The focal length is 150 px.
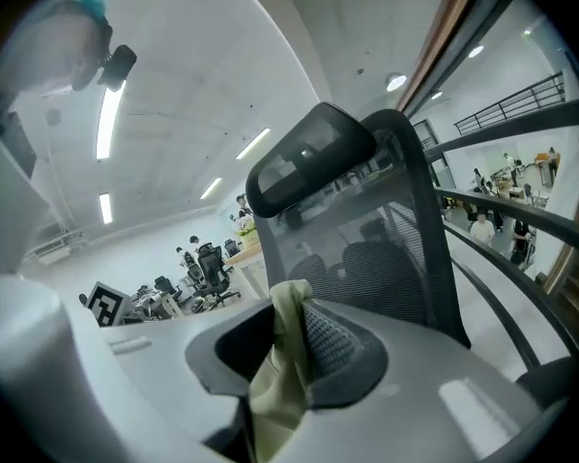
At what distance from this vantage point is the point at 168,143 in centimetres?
250.7

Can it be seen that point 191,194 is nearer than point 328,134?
No

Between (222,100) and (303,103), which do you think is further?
(303,103)

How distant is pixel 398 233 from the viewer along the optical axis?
0.221 m

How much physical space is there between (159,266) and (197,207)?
2497 millimetres

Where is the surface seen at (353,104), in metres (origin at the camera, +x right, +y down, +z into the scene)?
(2.266, -4.459, 3.917)

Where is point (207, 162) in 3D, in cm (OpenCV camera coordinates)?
(-273.9, -227.8, 420.2)

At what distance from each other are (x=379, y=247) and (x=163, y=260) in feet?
18.497

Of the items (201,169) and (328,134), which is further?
(201,169)

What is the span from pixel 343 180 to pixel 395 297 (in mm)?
253

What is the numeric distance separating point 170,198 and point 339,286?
20.926 feet

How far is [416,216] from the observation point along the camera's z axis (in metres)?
0.199

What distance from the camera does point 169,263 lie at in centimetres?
394.5

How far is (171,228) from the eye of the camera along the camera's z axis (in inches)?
173.22

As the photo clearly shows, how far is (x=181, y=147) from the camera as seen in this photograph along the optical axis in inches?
114.03

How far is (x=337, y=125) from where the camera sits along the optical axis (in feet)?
0.751

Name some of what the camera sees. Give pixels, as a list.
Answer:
- fabric (284, 367)

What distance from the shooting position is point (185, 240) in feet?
15.254
